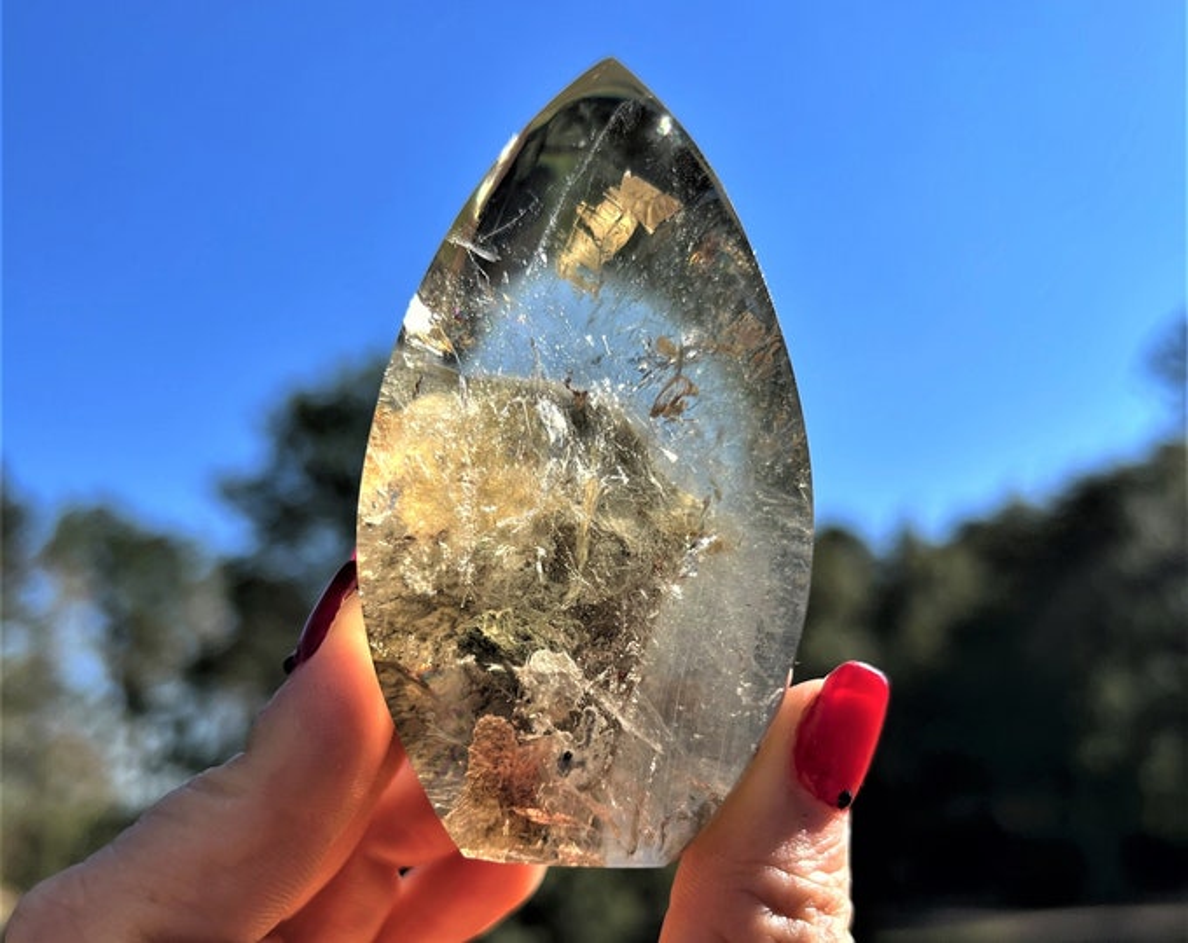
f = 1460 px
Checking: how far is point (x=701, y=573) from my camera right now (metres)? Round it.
0.17 m

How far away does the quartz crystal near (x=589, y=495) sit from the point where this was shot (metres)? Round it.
0.17 m

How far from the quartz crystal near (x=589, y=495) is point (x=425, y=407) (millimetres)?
22 mm

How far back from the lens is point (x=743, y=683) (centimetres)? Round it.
17 cm

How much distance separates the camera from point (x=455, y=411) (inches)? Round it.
7 in

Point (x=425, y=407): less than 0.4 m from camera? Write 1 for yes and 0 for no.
1

